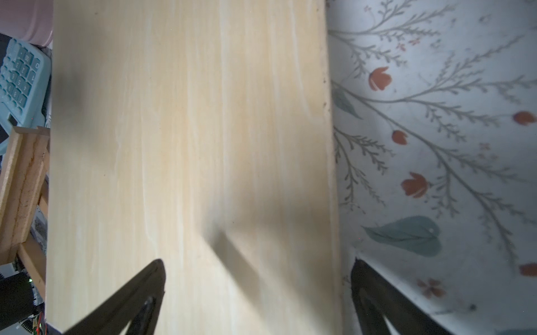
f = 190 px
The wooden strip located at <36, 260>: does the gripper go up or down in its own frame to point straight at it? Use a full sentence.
For pointing at the wooden strip located at <36, 260>, the required vertical shift in the gripper's frame is down.
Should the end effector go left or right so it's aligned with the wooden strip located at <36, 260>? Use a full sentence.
Compared with the jaws, the wooden strip located at <36, 260> is off to the left.
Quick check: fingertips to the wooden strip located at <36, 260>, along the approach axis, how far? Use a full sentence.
The gripper's remaining advance to be level with the wooden strip located at <36, 260> is 4.5 inches.
